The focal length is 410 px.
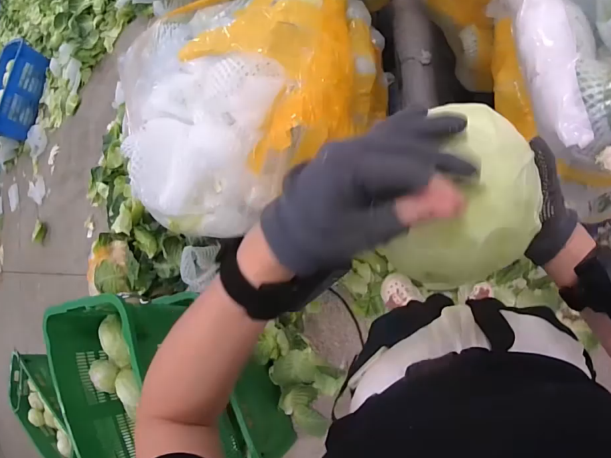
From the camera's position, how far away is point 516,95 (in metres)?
0.726

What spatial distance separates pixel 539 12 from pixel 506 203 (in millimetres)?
465

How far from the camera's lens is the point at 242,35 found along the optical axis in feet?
2.296

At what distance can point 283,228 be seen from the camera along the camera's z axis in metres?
0.252

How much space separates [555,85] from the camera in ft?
1.549

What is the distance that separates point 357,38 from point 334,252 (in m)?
0.764

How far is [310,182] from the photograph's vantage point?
0.240 m

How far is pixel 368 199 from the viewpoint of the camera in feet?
0.743

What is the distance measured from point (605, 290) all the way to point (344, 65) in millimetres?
655

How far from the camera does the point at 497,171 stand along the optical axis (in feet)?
0.775

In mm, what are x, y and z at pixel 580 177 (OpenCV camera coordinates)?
(438, -75, 544)

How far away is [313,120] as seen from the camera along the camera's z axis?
2.377ft

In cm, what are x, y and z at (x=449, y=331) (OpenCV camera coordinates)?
(15.6, 12.0, 43.0)

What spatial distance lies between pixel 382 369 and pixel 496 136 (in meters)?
0.315

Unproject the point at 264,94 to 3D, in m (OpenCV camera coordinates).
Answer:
(-0.084, -0.247, 0.738)

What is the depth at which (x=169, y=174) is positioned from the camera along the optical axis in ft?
2.772
